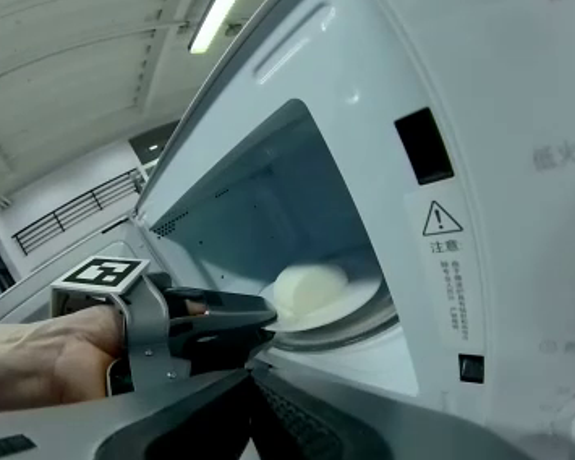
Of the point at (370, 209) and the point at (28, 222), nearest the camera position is the point at (370, 209).
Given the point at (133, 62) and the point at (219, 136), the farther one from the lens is the point at (133, 62).
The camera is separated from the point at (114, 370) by 0.116m.
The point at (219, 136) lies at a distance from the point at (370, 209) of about 0.084m.
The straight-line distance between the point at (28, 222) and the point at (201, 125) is 6.015m.
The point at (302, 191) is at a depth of 0.440m.
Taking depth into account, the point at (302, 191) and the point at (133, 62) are 2.946m apart.
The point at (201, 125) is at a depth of 0.125m.
